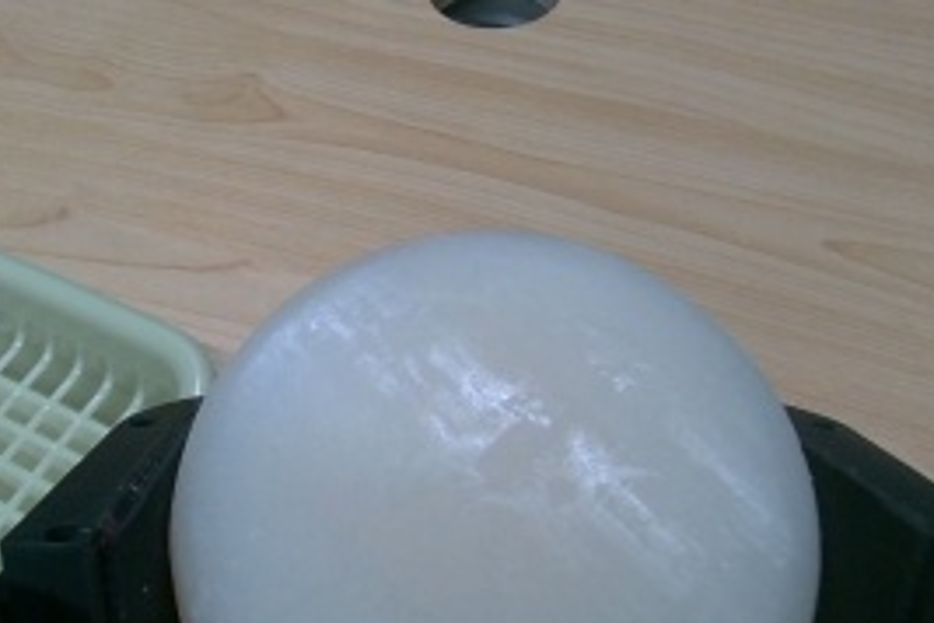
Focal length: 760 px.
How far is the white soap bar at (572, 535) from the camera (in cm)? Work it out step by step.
Actual span ≈ 6.2 cm
Opposite edges: (173, 535), (816, 535)
Apparent span = 816 - 173 = 643 px
Depth = focal length · actual span / apparent span = 760 · 6.2 / 643 = 7.3 cm
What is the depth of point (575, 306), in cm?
7.4
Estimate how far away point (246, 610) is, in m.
0.07
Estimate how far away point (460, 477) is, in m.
0.07
